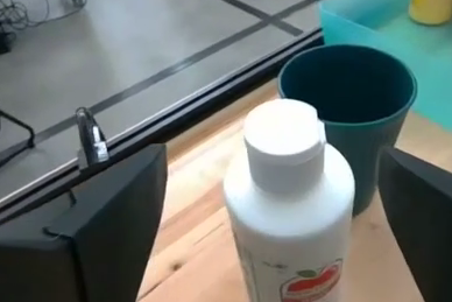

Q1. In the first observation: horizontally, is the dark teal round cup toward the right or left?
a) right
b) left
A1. a)

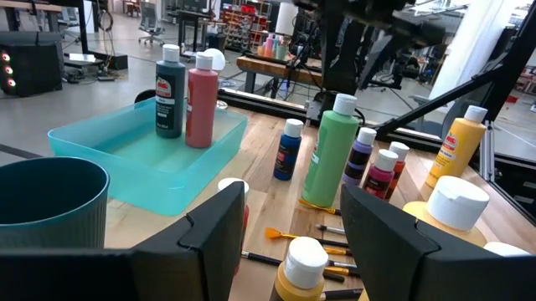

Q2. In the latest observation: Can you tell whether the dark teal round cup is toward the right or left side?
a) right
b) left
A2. b)

